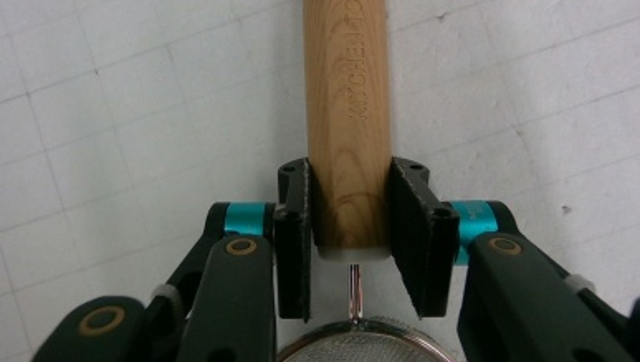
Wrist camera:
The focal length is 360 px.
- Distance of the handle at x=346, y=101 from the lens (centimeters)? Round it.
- 8cm
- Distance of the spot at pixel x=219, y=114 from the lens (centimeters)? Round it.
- 11cm
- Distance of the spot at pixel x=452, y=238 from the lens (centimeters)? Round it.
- 7cm
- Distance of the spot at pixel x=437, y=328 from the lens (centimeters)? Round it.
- 10cm
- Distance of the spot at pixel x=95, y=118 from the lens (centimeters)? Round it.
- 11cm
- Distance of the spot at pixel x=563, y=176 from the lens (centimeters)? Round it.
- 11cm
